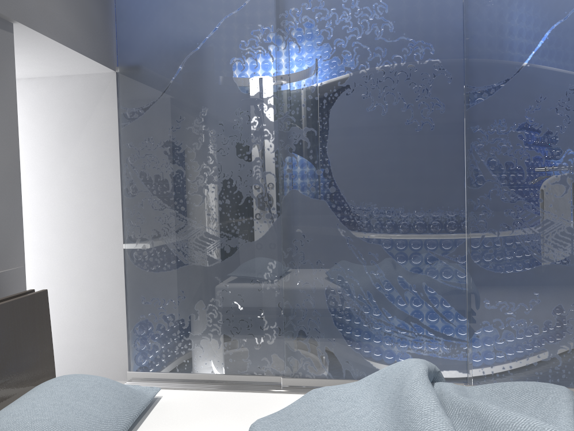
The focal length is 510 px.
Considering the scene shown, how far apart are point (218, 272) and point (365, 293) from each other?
91cm

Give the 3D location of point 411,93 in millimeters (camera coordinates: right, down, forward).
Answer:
(713, -701, 2928)

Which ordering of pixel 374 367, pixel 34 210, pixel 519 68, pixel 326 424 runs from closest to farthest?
pixel 326 424 < pixel 519 68 < pixel 374 367 < pixel 34 210

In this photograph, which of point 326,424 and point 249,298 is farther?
point 249,298

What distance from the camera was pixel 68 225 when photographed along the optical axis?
3.35 metres

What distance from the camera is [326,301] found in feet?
10.0

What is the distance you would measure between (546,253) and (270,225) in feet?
5.15

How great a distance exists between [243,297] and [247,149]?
0.91 metres

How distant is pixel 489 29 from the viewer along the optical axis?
2824 millimetres

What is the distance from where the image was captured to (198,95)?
10.3 ft

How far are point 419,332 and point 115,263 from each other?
6.41 feet

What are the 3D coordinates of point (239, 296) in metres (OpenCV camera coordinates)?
(-0.30, 0.50, 3.17)

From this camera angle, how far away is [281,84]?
3.04m

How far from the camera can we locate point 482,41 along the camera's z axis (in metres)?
2.83

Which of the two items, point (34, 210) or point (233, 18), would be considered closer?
point (233, 18)

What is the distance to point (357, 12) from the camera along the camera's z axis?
116 inches

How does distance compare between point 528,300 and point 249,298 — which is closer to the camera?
point 528,300

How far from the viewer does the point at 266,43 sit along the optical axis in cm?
307

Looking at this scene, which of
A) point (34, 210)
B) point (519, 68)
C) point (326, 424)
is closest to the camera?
point (326, 424)

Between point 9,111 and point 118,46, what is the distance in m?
1.14

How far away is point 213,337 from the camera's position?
3208 mm

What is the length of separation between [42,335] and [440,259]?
6.84 feet

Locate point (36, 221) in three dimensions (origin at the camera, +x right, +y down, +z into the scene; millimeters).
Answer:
(-1663, 40, 3381)
